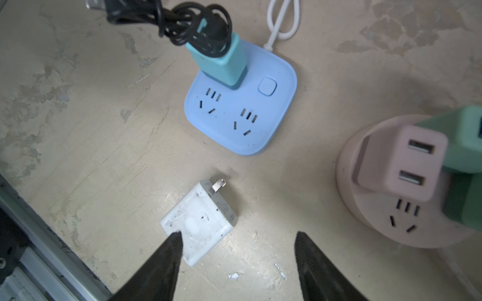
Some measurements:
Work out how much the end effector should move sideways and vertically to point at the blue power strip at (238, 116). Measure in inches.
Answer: left: 0.0 inches, up: 1.6 inches
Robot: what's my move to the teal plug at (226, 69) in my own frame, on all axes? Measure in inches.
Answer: left: 0.4 inches, up: 3.2 inches, forward: 3.3 inches
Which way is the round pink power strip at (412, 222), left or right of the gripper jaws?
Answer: right
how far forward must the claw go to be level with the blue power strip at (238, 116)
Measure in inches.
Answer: 4.0 inches
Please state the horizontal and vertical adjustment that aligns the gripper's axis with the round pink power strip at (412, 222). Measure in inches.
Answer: right: 5.5 inches, down: 0.9 inches
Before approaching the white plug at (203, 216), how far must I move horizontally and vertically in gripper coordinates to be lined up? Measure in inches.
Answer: left: 1.4 inches, down: 1.6 inches
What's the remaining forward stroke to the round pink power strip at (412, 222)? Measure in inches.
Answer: 1.4 inches
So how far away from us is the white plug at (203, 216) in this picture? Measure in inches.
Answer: 6.4 inches
